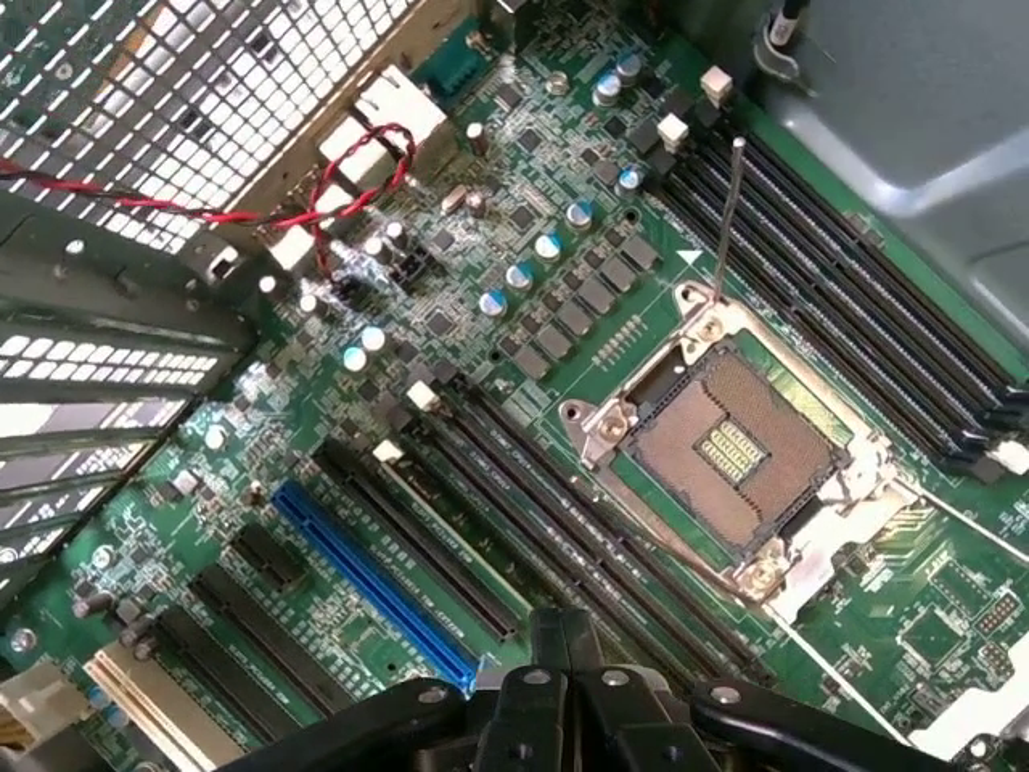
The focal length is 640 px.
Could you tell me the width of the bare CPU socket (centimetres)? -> 6
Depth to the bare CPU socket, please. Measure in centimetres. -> 21
